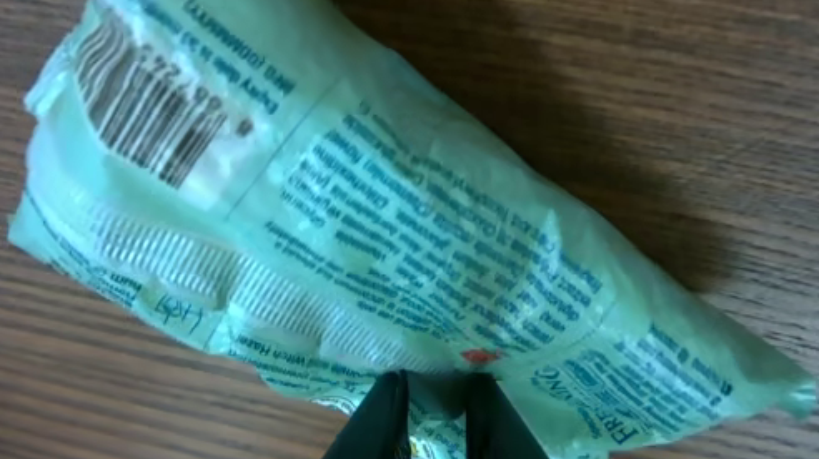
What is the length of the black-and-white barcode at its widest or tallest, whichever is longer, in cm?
2.1 cm
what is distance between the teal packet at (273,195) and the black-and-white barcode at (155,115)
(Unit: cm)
1.8 cm
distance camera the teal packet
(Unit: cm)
7.1 cm
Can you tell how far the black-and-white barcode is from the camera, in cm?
6.7 cm
